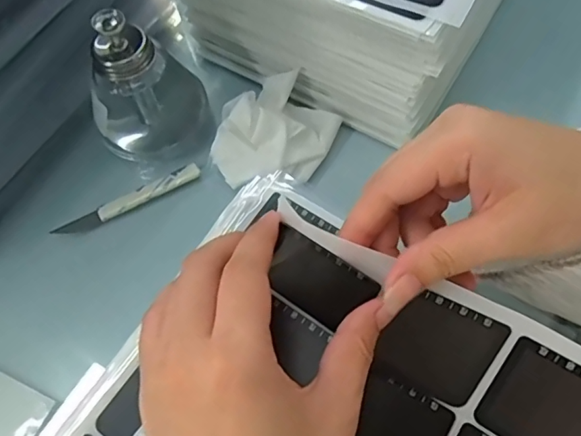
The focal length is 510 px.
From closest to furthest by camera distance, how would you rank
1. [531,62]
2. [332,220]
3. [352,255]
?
[352,255] < [332,220] < [531,62]

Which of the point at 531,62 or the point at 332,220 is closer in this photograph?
the point at 332,220

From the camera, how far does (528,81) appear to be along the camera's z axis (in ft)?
1.831

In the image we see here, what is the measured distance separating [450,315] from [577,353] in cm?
5.3

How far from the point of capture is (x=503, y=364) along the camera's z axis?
9.03 inches

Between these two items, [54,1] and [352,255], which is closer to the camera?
[352,255]

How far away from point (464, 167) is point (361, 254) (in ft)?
0.190

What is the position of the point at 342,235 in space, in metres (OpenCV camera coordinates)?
(0.023, 0.008, 0.228)

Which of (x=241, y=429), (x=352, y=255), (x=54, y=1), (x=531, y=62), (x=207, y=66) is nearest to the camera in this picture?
(x=241, y=429)

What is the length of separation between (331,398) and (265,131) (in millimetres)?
204

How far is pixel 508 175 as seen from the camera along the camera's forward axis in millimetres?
198

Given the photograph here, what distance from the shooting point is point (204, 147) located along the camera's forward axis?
0.381 meters

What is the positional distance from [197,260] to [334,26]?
179 millimetres

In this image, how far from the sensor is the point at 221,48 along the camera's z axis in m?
0.398

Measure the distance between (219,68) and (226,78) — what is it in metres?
0.011

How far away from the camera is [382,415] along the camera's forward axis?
24.4 centimetres

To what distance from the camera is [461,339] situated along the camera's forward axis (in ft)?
0.765

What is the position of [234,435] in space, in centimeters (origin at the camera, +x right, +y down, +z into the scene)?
(-1.9, 7.4, 17.3)

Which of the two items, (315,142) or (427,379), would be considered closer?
(427,379)

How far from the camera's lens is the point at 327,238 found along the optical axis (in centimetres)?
22.9

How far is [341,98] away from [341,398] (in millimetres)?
225

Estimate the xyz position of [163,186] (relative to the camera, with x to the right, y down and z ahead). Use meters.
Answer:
(-0.091, -0.022, 0.362)

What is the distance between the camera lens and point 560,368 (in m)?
0.218
